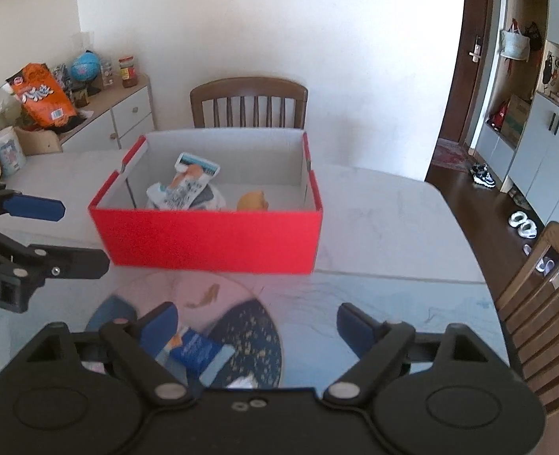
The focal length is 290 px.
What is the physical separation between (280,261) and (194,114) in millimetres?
912

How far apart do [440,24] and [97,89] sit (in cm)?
148.3

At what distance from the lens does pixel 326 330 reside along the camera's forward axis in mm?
324

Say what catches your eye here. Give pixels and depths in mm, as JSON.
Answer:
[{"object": "round picture mat", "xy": [254, 323], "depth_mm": 326}, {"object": "white table", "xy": [384, 221], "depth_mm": 475}]

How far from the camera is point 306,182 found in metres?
0.415

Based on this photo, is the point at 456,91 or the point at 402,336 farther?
the point at 456,91

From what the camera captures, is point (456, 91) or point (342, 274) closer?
point (342, 274)

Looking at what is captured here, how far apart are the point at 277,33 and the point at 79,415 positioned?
3.931ft

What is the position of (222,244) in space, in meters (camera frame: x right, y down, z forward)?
(-0.067, 0.020, 0.339)

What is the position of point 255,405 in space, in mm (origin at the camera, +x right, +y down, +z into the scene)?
(-4, 36, 52)

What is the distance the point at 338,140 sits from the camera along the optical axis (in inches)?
48.70

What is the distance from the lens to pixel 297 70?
1.048 meters

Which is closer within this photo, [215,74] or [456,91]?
[215,74]

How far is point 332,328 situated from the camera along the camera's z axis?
326mm

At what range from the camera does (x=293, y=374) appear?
28.2cm

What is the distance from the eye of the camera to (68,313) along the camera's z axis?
0.306 metres

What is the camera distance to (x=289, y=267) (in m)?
0.374

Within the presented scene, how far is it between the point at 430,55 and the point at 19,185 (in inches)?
57.14
